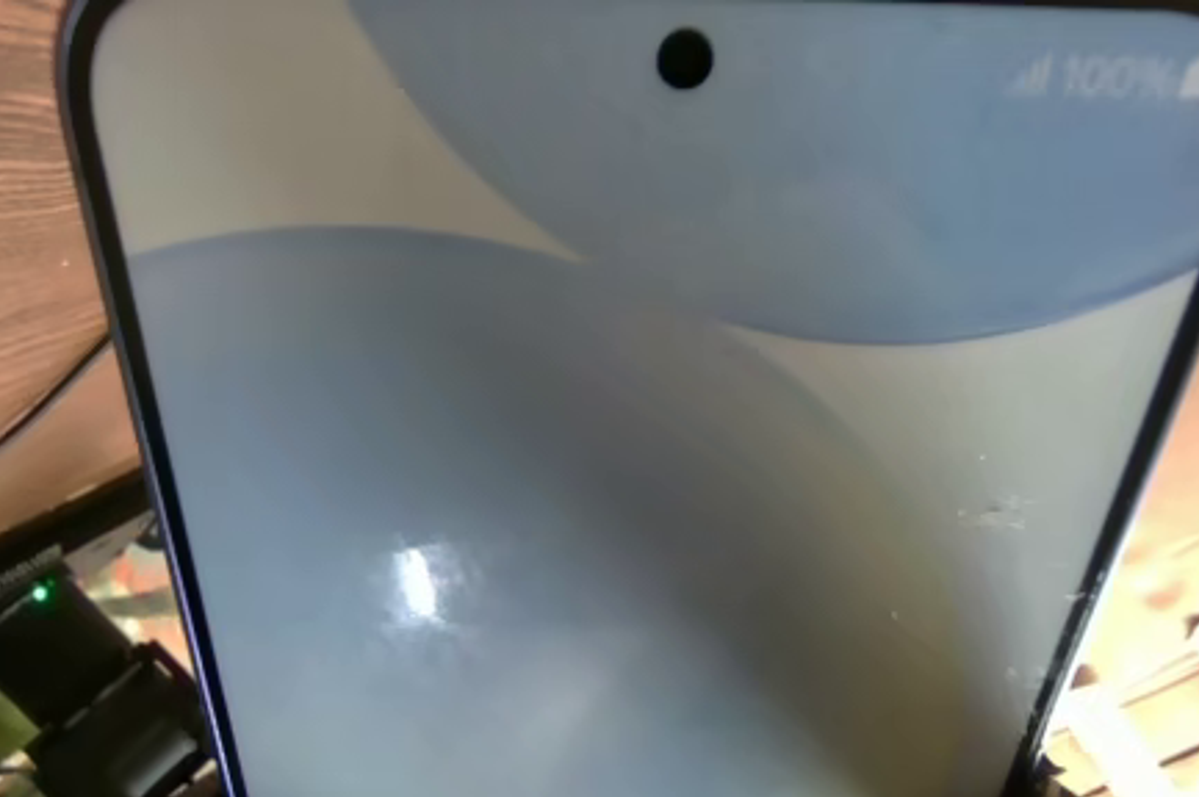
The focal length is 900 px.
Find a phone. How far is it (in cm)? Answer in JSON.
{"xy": [657, 308], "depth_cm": 6.3}
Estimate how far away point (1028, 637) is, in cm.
7.5
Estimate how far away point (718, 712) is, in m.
0.08
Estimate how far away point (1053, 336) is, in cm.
6.3
